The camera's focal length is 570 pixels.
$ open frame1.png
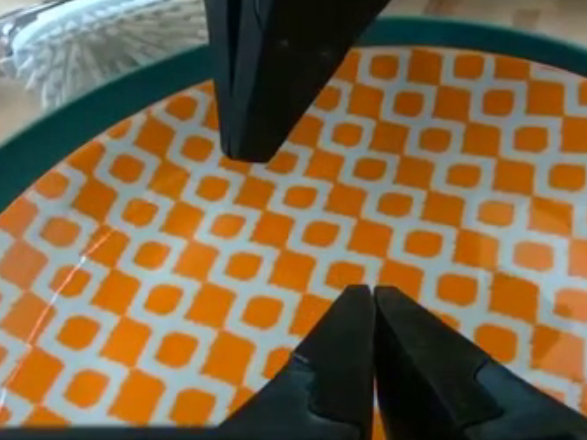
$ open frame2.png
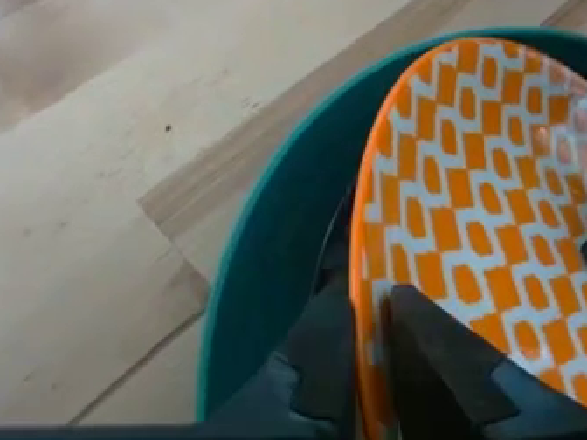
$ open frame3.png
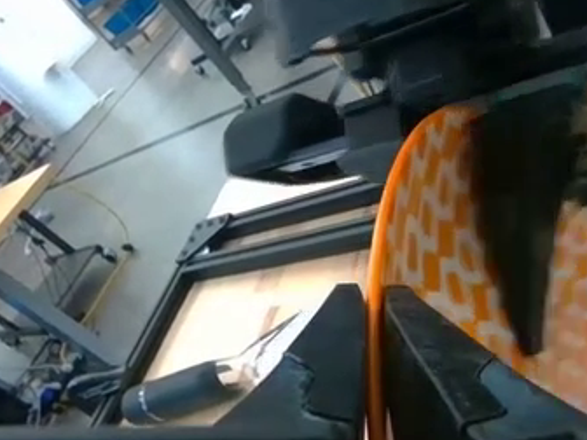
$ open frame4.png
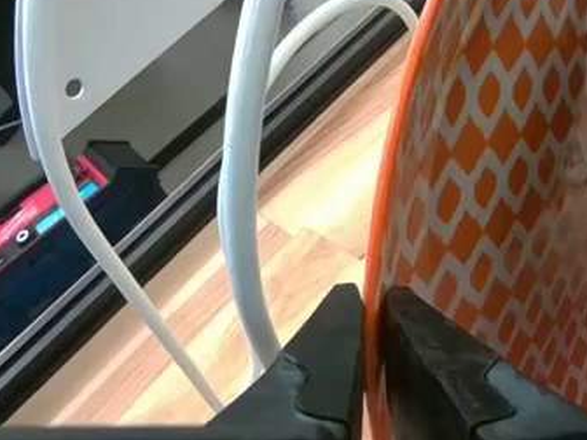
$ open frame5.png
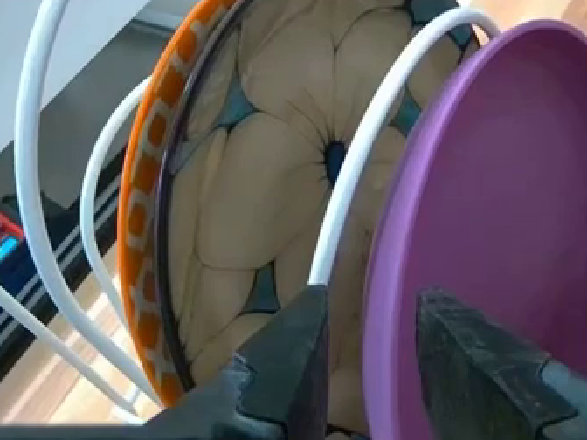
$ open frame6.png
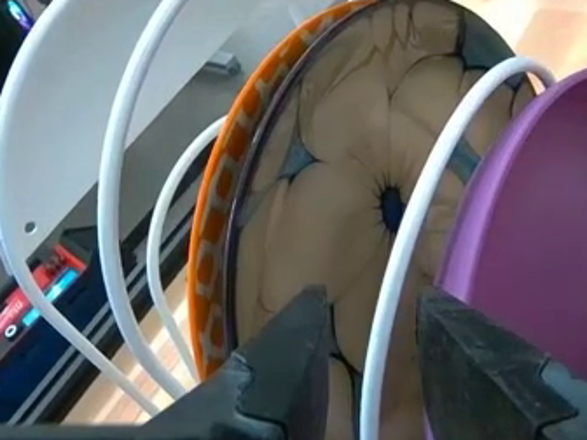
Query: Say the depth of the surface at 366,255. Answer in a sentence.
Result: That's 223mm.
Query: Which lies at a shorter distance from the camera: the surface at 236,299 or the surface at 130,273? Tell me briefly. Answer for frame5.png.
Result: Should be the surface at 130,273.
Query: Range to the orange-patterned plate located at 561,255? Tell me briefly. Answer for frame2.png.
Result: Roughly 164mm.
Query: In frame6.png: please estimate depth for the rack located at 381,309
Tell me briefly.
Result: Depth: 151mm.
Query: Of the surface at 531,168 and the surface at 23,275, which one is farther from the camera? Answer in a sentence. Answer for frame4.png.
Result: The surface at 23,275, it's more distant.
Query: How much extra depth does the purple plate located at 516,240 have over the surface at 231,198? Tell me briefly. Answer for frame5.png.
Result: Close to 37mm.
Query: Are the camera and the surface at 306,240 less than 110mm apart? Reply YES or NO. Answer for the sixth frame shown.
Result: NO
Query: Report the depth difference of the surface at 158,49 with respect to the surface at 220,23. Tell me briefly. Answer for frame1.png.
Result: 105mm farther.
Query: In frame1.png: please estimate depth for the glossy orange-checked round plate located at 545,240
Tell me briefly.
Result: Close to 157mm.
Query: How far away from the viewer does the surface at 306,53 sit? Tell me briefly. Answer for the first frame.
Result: Looks like 143mm.
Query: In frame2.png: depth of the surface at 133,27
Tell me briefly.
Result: Close to 204mm.
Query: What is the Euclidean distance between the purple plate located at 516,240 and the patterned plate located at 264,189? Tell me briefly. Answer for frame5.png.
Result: Around 103mm, point to point.
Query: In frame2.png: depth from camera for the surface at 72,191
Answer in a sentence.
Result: The surface at 72,191 sits about 184mm away.
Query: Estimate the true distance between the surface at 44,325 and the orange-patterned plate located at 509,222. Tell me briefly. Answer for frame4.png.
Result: 274mm or so.
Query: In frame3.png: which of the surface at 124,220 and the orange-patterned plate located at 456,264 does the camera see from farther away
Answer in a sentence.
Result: The more distant is the surface at 124,220.
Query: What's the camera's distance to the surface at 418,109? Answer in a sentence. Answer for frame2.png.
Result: The depth is 139mm.
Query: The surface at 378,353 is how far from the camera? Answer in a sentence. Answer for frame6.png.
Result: Its depth is about 152mm.
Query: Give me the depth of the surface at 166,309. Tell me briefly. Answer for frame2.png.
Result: Somewhere near 182mm.
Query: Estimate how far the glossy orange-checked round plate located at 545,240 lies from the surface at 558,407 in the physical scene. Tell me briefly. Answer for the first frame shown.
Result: Around 107mm, point to point.
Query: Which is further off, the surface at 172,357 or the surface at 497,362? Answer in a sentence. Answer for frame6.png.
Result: The surface at 172,357 is farther.
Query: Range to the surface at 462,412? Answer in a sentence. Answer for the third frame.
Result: Its depth is about 61mm.
